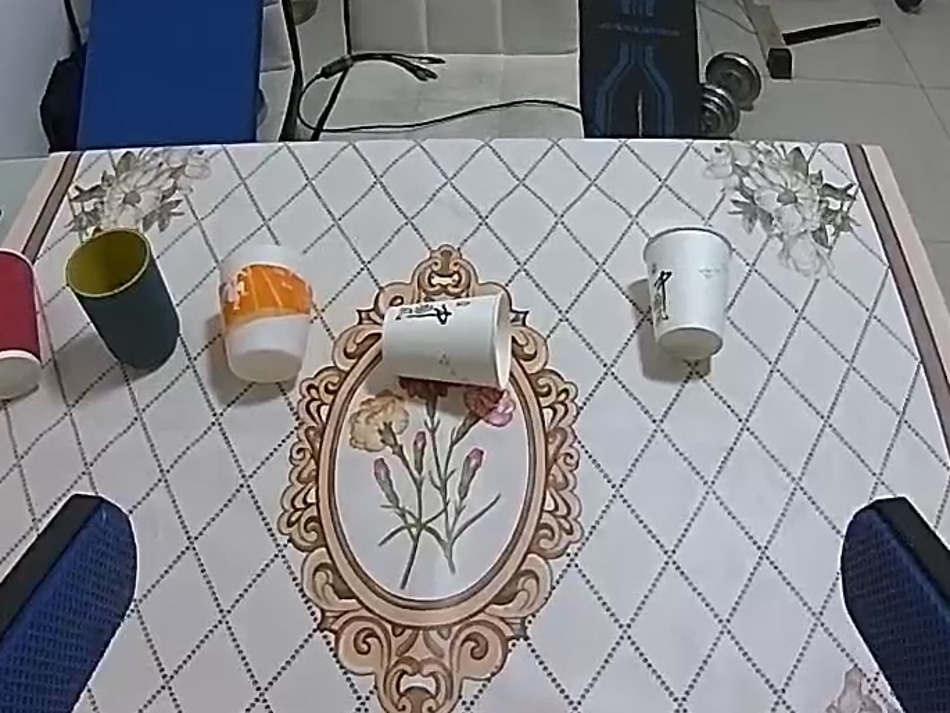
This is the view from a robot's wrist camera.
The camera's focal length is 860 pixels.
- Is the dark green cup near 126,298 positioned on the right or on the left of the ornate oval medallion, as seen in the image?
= left
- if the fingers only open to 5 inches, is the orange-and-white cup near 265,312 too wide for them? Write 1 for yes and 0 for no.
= 0
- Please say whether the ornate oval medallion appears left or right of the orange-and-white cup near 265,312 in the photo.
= right
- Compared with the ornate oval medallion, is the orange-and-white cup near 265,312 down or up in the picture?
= up
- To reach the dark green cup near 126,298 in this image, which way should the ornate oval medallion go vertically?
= up
